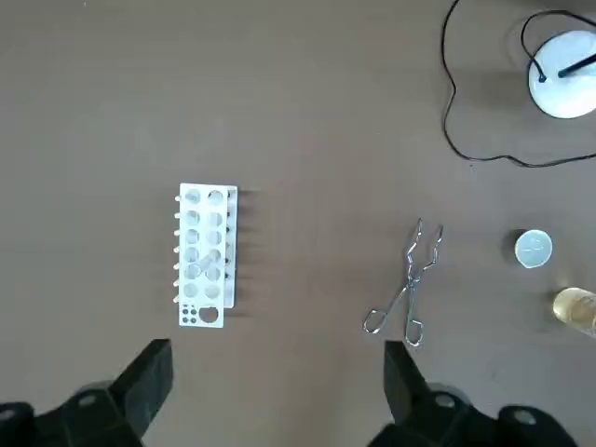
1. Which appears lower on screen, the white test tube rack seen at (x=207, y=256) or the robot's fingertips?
The robot's fingertips
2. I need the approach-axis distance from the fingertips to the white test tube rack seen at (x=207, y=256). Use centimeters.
Around 39.1 centimeters
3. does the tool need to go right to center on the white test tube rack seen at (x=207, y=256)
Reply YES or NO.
NO
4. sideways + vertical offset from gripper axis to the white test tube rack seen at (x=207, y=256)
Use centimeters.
Left 13.9 centimeters, then down 4.2 centimeters
